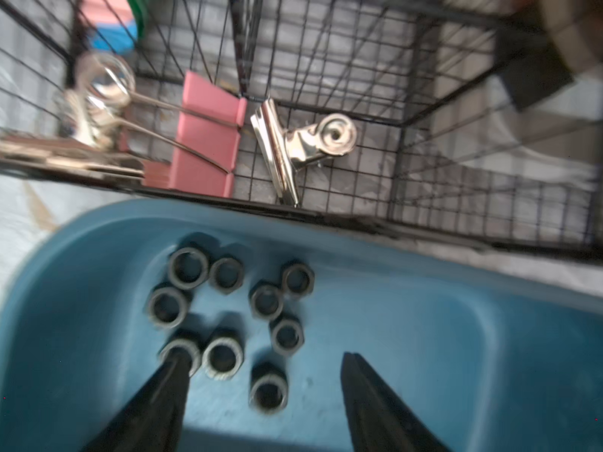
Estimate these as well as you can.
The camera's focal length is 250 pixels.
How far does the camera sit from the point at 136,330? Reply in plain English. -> Measured from the camera, the point at 136,330 is 12.9 centimetres away.
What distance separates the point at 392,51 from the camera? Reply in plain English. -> Relative to the camera, the point at 392,51 sits at a depth of 15.6 centimetres.
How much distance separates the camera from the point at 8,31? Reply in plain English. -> The distance from the camera to the point at 8,31 comes out to 11.7 centimetres.
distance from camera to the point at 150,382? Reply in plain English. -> The point at 150,382 sits 7.2 centimetres from the camera.
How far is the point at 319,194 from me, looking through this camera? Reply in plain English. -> The z-distance from the camera to the point at 319,194 is 15.0 centimetres.
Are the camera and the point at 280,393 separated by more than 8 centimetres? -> yes
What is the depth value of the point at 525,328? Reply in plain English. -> The depth at the point at 525,328 is 15.8 centimetres.
